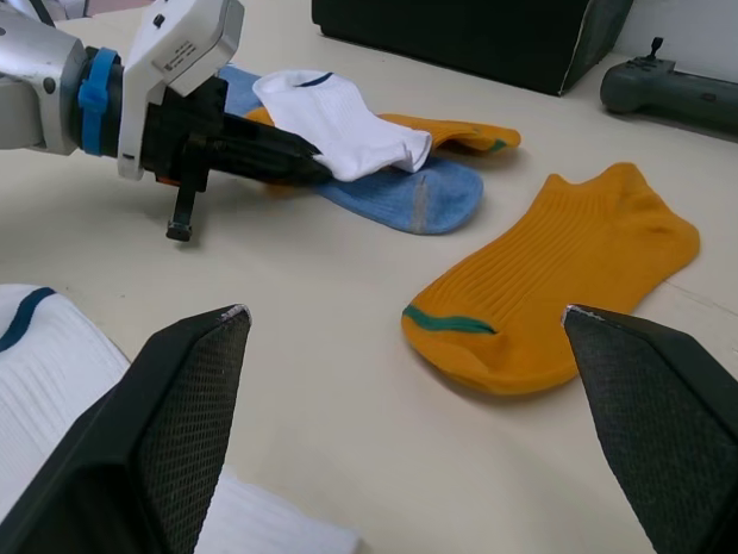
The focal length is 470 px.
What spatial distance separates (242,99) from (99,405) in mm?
376

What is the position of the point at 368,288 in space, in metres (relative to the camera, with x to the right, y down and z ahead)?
(-0.001, 0.006, 0.230)

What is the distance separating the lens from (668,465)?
0.226ft

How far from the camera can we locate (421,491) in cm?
15.6

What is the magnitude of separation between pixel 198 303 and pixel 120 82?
11.6cm

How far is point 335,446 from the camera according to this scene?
16.7 centimetres

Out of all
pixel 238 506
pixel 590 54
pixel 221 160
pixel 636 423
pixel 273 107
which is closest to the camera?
pixel 636 423

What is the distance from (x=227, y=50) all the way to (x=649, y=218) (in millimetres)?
251

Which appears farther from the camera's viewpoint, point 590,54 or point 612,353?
point 590,54

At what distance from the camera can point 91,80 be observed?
0.721 ft

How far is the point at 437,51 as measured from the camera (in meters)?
0.480

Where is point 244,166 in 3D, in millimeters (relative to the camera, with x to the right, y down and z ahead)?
(-72, -64, 266)

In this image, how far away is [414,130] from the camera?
31.6cm

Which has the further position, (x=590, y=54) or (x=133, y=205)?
(x=590, y=54)

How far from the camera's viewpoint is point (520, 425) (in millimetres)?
176

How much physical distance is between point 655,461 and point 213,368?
0.073 metres

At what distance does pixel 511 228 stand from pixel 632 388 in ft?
0.649

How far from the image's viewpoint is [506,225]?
276 millimetres

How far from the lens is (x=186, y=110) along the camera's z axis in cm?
23.3

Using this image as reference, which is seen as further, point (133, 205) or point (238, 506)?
point (133, 205)

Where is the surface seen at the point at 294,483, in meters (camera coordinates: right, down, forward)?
(-0.025, 0.069, 0.156)

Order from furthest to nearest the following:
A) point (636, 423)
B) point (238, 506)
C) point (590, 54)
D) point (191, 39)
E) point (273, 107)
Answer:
point (590, 54) > point (273, 107) > point (191, 39) > point (238, 506) > point (636, 423)

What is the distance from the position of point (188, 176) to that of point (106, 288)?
0.231 ft
